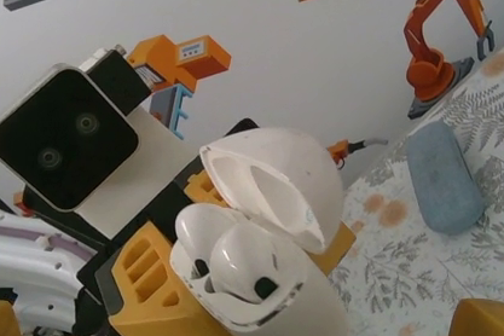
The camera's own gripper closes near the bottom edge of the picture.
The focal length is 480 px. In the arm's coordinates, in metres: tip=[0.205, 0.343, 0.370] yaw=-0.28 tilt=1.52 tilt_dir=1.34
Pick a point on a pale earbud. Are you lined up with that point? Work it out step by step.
Pale earbud: pixel (245, 260)
Spot straight below the gripper: (235, 323)
Gap right in the picture ≈ 0.010 m
Gap up in the picture ≈ 0.005 m
Picture right, in the arm's axes = (cos(yaw), sin(yaw)) = (cos(-0.28), sin(-0.28)) = (0.961, -0.276)
Picture up, in the arm's axes = (-sin(yaw), cos(yaw)) = (0.276, 0.961)
Move = gap right × picture right + gap up × picture up = 0.010 × (0.961, -0.276) + 0.005 × (0.276, 0.961) = (0.011, 0.002) m
Target = tip + move = (0.205, 0.343) + (0.011, 0.002) = (0.216, 0.345) m
Length of the move = √(0.011² + 0.002²) = 0.011 m
Lined up (within 0.02 m)? 0.011 < 0.02, so yes
